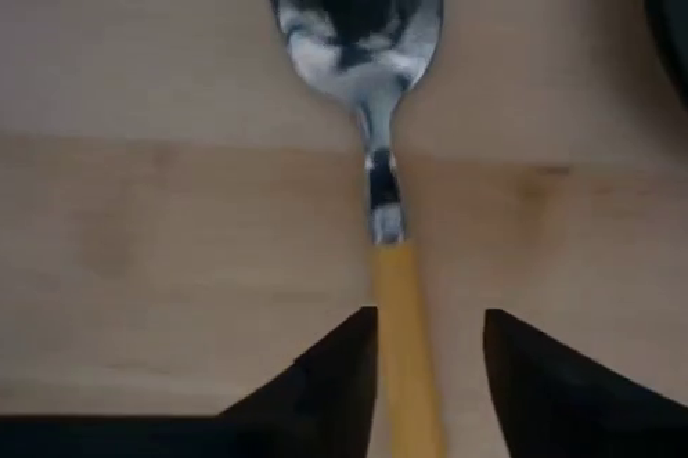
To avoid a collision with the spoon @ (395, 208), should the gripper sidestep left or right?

right

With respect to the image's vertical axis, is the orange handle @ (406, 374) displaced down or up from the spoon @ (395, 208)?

down

